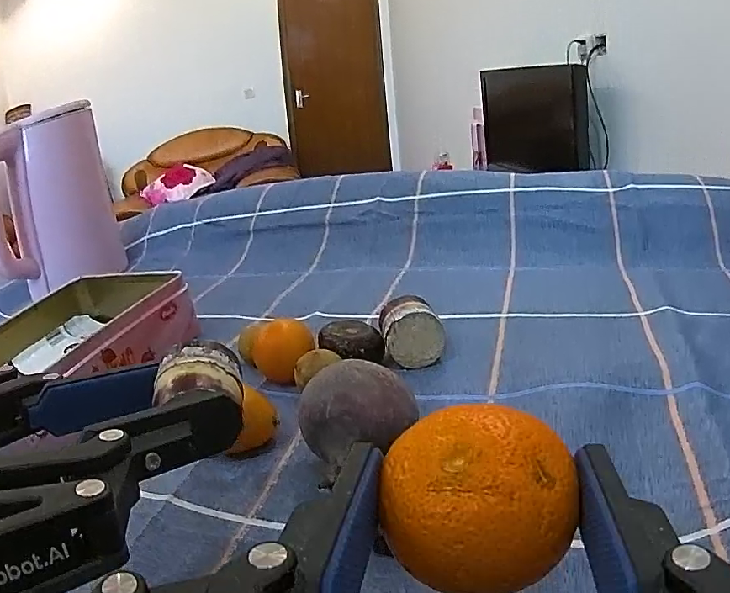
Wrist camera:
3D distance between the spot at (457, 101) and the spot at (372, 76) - 167 cm
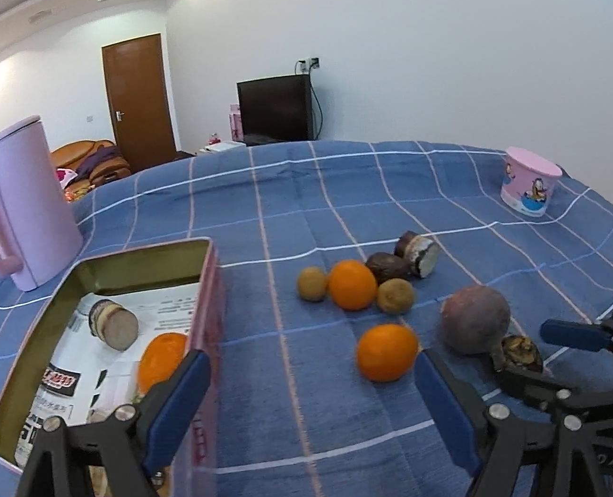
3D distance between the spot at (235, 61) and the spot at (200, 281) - 254 cm
